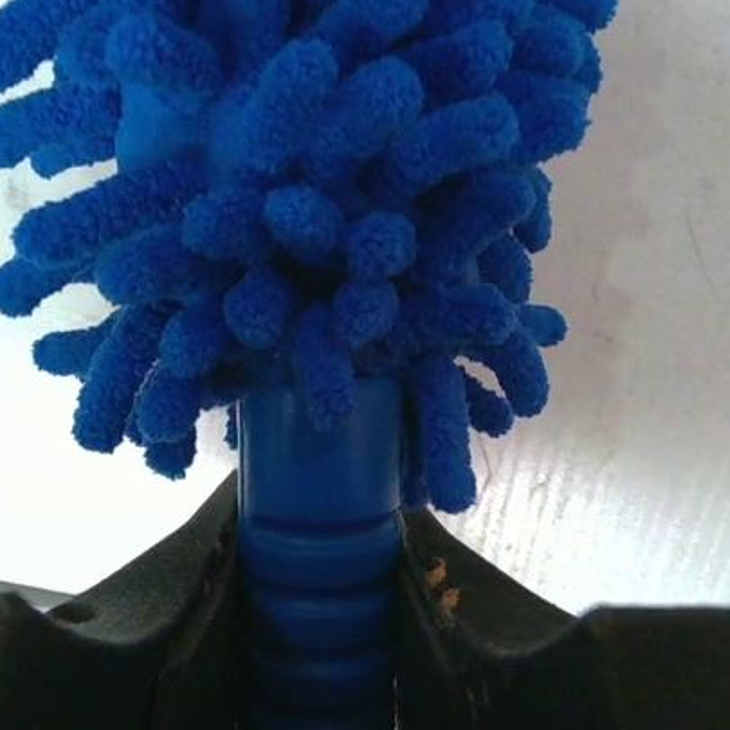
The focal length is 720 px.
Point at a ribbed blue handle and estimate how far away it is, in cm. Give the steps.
Location: (321, 534)
Endpoints: (247, 604), (393, 604)
Span in pixels = 393 - 247 = 146 px
Physical span ≈ 2.0 cm
Distance = focal length × physical span / span in pixels = 720 × 2.0 / 146 = 9.9 cm
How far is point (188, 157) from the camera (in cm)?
8.5
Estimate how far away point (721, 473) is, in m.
0.174
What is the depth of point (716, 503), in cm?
17.6
